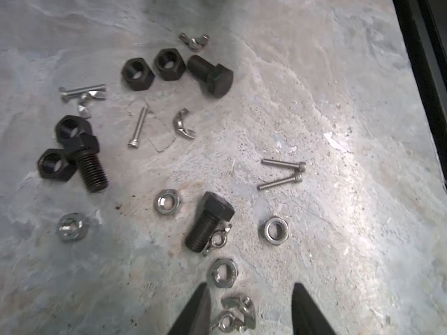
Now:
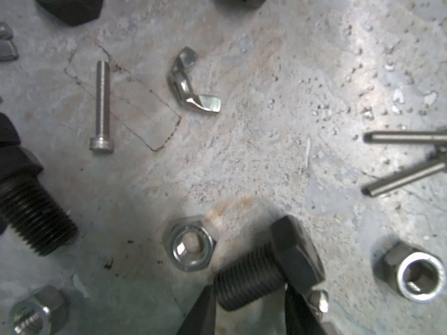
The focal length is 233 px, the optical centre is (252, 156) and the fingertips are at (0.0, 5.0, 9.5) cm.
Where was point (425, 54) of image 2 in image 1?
[293, 128]
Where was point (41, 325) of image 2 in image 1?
[74, 230]
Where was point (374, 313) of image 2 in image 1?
[255, 256]
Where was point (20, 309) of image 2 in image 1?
[67, 218]
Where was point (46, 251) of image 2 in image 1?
[92, 188]
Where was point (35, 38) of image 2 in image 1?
[116, 93]
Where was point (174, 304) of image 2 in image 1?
[148, 234]
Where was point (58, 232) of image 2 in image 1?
[100, 180]
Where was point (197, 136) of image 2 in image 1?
[181, 148]
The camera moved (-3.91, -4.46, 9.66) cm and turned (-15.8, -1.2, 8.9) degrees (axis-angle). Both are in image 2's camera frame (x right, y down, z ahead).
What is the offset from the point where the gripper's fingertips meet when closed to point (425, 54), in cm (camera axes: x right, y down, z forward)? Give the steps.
Same point in image 1: (293, 128)
Lens distortion: small
Corrected for the turn = (293, 128) rotated by (15.8, 1.2, -8.9) degrees = (291, 52)
Shift in x = 291 - 425 = -134 px
Pixels from centre = 291 - 252 = 39 px
Depth = (focal length · move right - pixels from centre · move ahead) / shift = (233 · (-3.91) - 39 · 9.66) / (-134) = (-911.03 - 376.74) / (-134) = -1287.77 / (-134) = 9.6 cm
Right of the camera ≈ 7.2 cm
Down from the camera ≈ -4.0 cm
Offset = (right, down, depth) - fingertips = (7.2, -4.0, 9.6) - (0.0, 5.0, 9.5) = (7.2, -9.0, 0.1) cm
Would closing now pinch that exact spot? no
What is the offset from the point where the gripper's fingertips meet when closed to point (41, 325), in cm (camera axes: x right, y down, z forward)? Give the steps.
Same point in image 1: (74, 230)
Lens distortion: small
Corrected for the turn = (74, 230) rotated by (15.8, 1.2, -8.9) degrees = (100, 187)
Shift in y = 187 - 325 = -138 px
Pixels from centre = 187 - 156 = 31 px
Depth = (focal length · move down - pixels from centre · move ahead) / shift = (233 · (-4.46) - 31 · 9.66) / (-138) = (-1039.18 - 299.46) / (-138) = -1338.64 / (-138) = 9.7 cm
Right of the camera ≈ -8.9 cm
Down from the camera ≈ 6.6 cm
Offset = (right, down, depth) - fingertips = (-8.9, 6.6, 9.7) - (0.0, 5.0, 9.5) = (-8.9, 1.6, 0.2) cm
Would closing now pinch that exact spot? no
